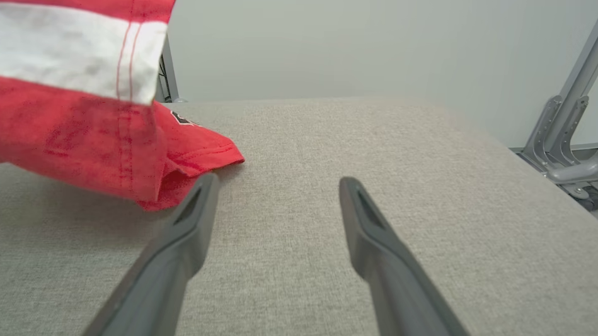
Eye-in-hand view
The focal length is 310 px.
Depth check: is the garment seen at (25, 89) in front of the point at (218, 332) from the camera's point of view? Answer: Yep
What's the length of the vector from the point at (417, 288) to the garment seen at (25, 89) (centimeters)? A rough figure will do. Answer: 17
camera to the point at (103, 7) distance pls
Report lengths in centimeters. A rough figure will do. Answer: 13
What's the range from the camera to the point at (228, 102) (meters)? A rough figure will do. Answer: 0.41
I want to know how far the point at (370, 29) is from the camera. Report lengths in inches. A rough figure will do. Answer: 26
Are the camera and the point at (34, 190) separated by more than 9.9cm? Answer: Yep
